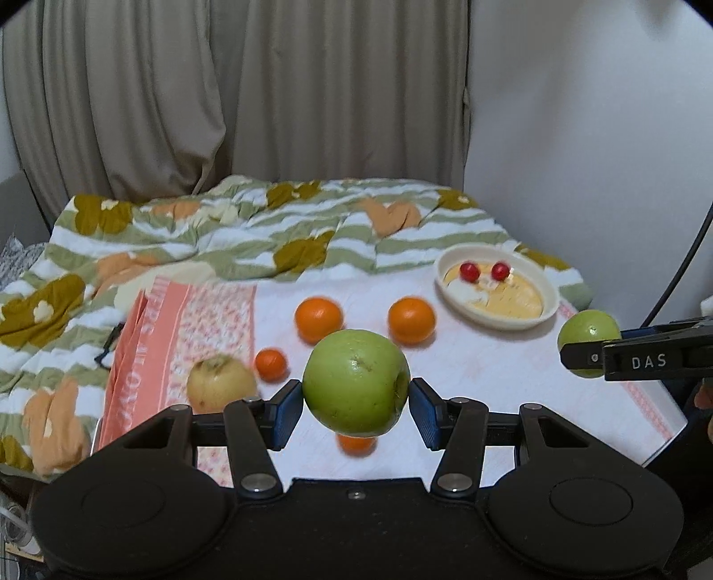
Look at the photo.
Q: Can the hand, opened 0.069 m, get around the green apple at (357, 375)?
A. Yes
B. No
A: A
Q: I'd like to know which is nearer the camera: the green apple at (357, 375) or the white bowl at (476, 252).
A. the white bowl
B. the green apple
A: B
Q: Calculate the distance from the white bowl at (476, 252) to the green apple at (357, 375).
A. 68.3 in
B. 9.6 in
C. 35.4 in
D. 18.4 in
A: D
